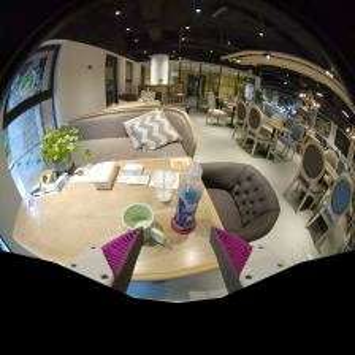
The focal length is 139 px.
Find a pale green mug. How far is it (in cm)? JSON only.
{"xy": [141, 219], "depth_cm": 45.3}
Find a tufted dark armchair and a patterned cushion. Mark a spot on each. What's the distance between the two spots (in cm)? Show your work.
Tufted dark armchair: pixel (246, 194), depth ≈ 83.8 cm
Patterned cushion: pixel (152, 129), depth ≈ 131.5 cm
Gap in the image plane ≈ 92.1 cm
Depth gap = 131.5 - 83.8 = 47.7 cm
Distance = sqrt(gap in the image plane^2 + depth gap^2) = sqrt(92.1^2 + 47.7^2) = 103.7 cm
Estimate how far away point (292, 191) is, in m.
1.67
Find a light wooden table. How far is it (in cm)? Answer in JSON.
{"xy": [79, 225], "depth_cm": 40.2}
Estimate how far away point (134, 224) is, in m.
0.44
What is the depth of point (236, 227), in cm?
77.6
